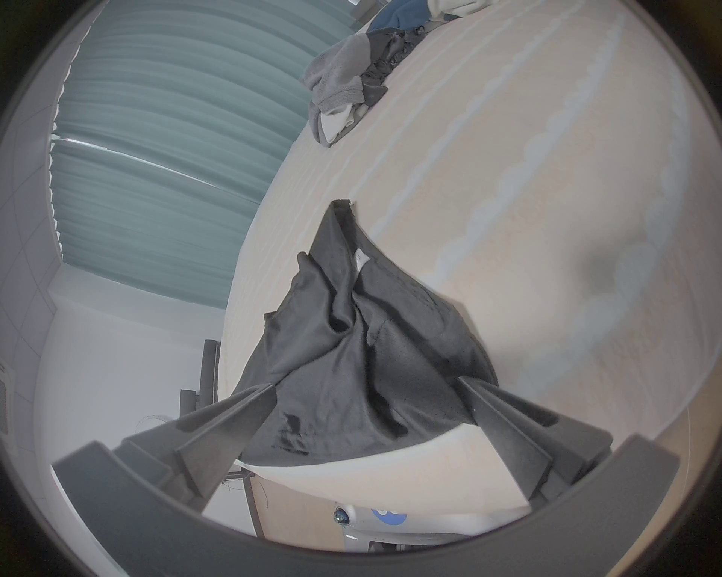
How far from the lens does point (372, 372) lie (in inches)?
4.56

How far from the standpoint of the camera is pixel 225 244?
165.7 centimetres

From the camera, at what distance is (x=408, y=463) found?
8.6cm

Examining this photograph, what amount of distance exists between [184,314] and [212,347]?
54.7cm

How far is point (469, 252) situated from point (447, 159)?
0.259ft

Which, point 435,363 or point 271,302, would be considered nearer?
point 435,363

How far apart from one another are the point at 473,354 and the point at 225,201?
1913 millimetres

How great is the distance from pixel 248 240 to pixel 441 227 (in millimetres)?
1285

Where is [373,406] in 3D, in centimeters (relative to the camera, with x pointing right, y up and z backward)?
(0.8, -7.0, -10.6)

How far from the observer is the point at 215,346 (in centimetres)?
198.3

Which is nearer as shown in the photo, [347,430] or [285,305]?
[347,430]

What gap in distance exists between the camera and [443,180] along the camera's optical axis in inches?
4.75

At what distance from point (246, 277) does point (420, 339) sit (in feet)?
2.524

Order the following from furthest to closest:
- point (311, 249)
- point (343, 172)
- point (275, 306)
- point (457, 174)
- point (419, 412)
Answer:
point (275, 306) > point (343, 172) > point (311, 249) > point (457, 174) > point (419, 412)

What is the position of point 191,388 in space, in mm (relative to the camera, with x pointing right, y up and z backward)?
(-1834, -1075, -1558)

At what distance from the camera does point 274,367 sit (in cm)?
21.5

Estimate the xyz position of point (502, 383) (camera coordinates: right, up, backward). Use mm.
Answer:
(62, -41, -69)

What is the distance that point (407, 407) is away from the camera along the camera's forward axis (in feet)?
0.298

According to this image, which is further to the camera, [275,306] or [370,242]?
[275,306]

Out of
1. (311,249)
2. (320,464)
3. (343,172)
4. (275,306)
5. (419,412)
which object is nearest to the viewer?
(419,412)

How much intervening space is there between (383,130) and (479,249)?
21.1 cm

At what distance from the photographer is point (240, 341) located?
530mm

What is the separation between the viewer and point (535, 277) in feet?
0.226
